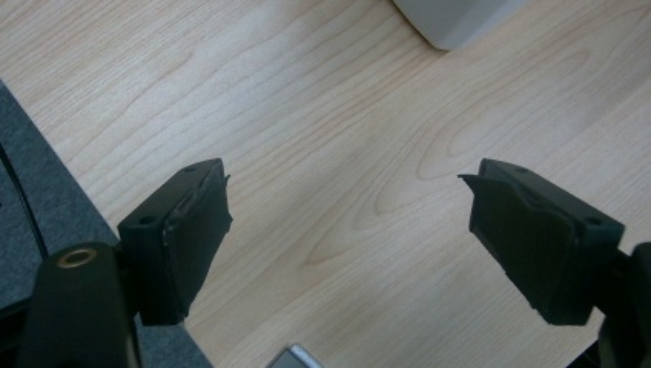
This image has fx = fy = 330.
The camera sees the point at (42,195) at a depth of 76.3 cm.
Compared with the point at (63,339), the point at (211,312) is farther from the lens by 12.1 cm.
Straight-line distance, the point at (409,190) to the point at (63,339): 15.8 cm.
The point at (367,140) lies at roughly 18.2 cm from the camera.
